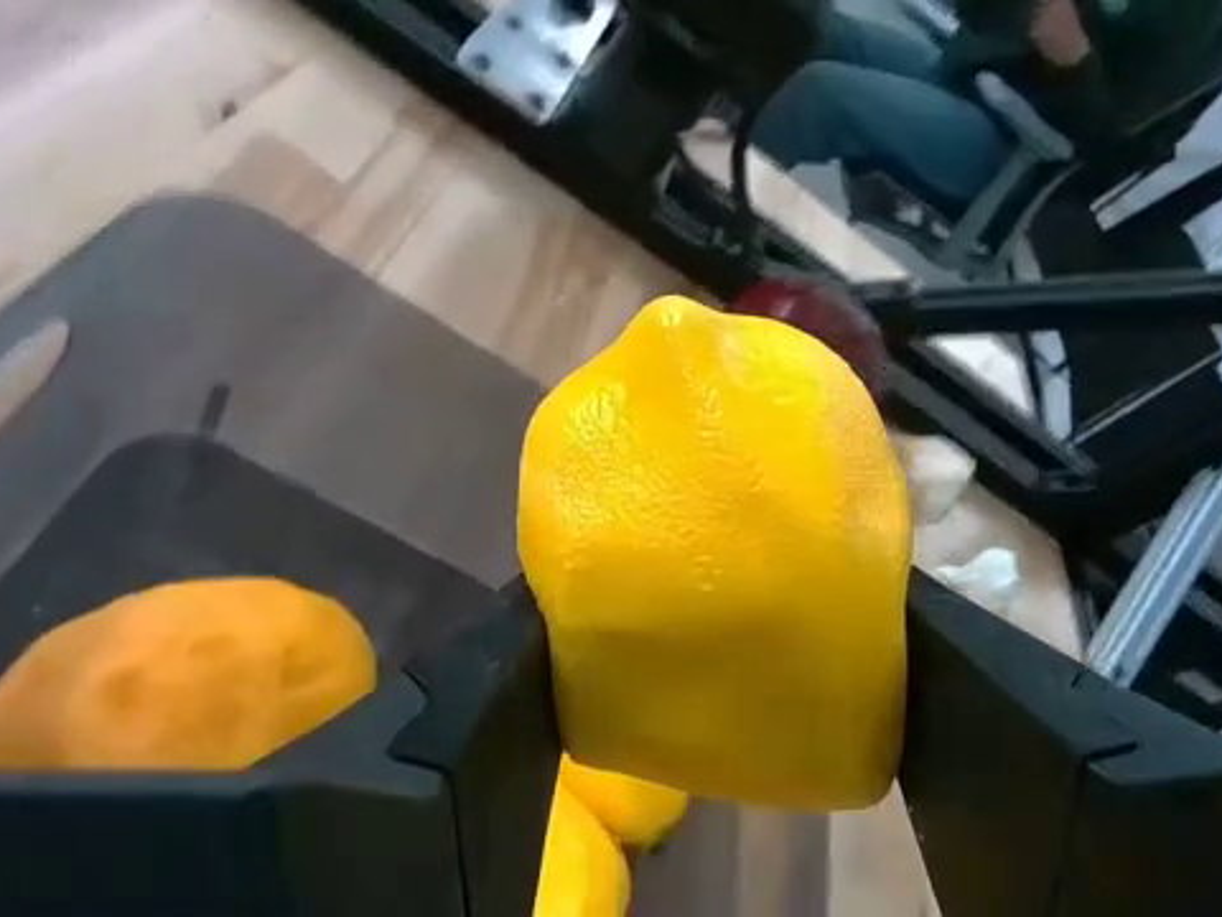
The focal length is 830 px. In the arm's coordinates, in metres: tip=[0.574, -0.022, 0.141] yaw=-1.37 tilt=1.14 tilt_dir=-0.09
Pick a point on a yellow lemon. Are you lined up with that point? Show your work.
Yellow lemon: at (714, 551)
Going straight down, the gripper lands at: (722, 609)
Offset right in the image: about -0.017 m
Offset up in the image: about -0.010 m (measured parallel to the ground, though from here the point appears above the landing spot)
Image right, in the arm's axes = (cos(yaw), sin(yaw)) = (cos(-1.37), sin(-1.37)) = (0.199, -0.980)
Image up, in the arm's axes = (-sin(yaw), cos(yaw)) = (0.980, 0.199)
Move = offset right * image right + offset up * image up = -0.017 * (0.199, -0.980) + (-0.010) * (0.980, 0.199) = (-0.013, 0.015) m
Goal = tip + move = (0.574, -0.022) + (-0.013, 0.015) = (0.561, -0.007) m
Length of the move = sqrt((-0.013)^2 + 0.015^2) = 0.01985 m
Lined up (within 0.02 m)? 0.01985 < 0.02, so yes
